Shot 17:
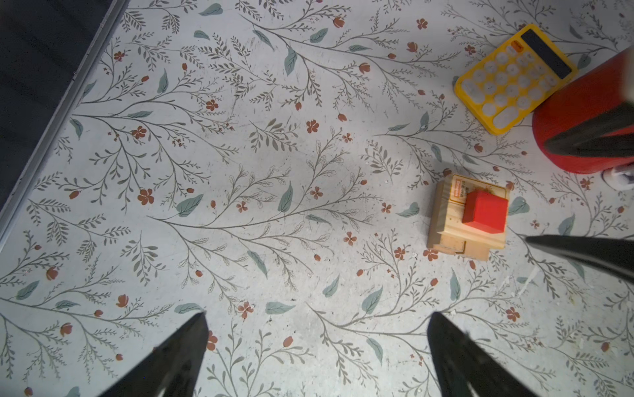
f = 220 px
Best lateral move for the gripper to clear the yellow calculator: left.
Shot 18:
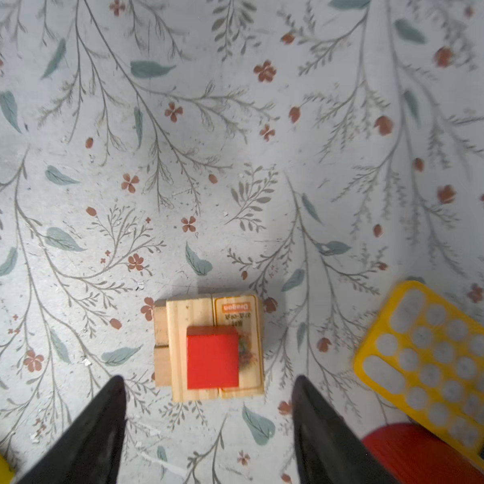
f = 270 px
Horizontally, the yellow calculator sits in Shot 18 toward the right.
